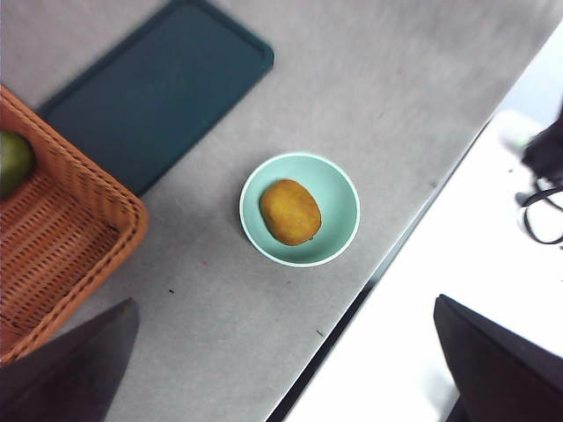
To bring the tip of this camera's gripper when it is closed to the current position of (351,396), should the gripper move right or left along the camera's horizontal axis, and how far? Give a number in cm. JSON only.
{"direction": "right", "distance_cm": 6.0}

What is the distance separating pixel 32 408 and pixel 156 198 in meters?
0.38

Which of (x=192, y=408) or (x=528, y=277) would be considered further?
(x=528, y=277)

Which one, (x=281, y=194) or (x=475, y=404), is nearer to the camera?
(x=475, y=404)

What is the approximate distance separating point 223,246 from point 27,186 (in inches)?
8.45

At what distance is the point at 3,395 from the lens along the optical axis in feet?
0.24

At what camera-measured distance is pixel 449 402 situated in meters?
0.39

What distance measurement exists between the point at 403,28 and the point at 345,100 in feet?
0.48

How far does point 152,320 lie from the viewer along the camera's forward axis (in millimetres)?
401

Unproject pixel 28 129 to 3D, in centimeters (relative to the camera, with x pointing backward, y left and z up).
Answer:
(-39.4, 25.5, 8.1)

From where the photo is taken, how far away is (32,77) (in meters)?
0.48

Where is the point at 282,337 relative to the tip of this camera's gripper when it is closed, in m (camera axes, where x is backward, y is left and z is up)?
(-0.281, 0.007, -0.097)

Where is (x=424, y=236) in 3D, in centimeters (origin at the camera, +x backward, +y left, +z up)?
(-45.1, -15.3, -2.7)

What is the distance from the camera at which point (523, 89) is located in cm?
52.9

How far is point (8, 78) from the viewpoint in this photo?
1.569 feet

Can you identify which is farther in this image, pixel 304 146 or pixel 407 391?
pixel 304 146

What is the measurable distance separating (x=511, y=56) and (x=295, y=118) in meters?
0.32

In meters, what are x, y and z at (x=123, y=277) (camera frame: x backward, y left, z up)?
(-0.412, 0.169, -0.067)

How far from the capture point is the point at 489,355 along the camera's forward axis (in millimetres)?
92

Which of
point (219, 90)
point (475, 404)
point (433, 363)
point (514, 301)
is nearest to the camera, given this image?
point (475, 404)

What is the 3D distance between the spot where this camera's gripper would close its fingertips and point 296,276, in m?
0.31

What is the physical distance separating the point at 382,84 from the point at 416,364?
1.105 ft

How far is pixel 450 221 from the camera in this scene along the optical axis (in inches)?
18.02

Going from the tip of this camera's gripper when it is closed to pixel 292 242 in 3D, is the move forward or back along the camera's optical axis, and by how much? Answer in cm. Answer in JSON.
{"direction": "forward", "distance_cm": 28.5}

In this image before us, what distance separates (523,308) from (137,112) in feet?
1.59

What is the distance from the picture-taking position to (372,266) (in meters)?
0.44

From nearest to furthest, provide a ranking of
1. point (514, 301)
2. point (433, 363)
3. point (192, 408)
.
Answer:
1. point (192, 408)
2. point (433, 363)
3. point (514, 301)
